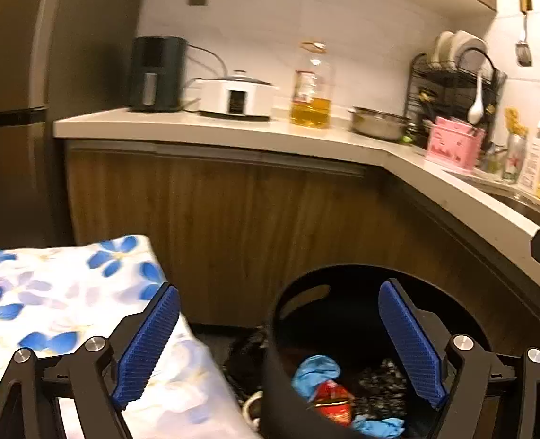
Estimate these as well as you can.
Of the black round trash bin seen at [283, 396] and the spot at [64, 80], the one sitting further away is the spot at [64, 80].
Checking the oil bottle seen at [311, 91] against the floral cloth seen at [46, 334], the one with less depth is the floral cloth.
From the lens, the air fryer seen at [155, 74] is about 89 centimeters away.
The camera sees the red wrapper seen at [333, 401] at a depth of 30 centimeters.
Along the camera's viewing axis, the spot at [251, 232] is 84 centimeters out.
